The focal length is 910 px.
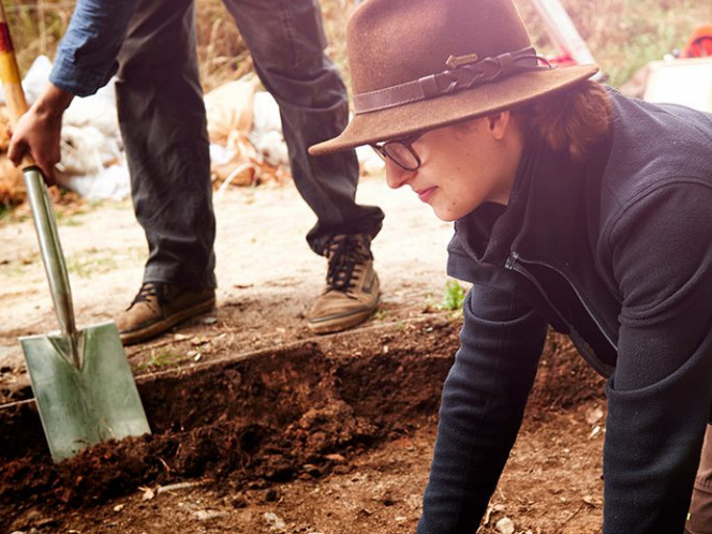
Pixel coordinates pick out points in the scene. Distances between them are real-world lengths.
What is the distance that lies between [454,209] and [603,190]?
262 mm

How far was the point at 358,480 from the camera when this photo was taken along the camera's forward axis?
2.74 m

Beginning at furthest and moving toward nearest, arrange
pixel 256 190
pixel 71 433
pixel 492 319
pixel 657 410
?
pixel 256 190 > pixel 71 433 > pixel 492 319 > pixel 657 410

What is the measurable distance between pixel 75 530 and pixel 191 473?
0.36 meters

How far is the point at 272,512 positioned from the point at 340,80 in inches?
59.4

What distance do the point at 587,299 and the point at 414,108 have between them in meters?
0.43

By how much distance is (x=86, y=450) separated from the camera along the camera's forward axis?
2.83 meters

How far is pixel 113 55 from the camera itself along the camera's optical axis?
2.70 m

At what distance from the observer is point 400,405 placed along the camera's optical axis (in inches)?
119

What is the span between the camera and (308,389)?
3.01 metres

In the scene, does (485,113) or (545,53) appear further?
(545,53)

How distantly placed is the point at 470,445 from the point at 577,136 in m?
0.65

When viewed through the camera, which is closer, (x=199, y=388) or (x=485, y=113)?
(x=485, y=113)

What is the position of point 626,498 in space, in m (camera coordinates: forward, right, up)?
(1.36, 0.42, -0.36)

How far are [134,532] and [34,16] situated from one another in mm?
6661

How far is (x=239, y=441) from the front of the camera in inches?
111

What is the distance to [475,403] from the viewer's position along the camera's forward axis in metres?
1.74

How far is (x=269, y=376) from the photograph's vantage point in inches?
120

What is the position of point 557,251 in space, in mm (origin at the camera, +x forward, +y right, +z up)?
(1481, 333, 26)

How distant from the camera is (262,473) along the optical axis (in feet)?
9.02

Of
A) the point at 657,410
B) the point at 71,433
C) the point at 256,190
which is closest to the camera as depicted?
the point at 657,410

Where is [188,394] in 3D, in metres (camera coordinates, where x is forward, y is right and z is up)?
(3.00, -0.53, -0.41)

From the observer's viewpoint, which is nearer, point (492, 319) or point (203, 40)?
point (492, 319)
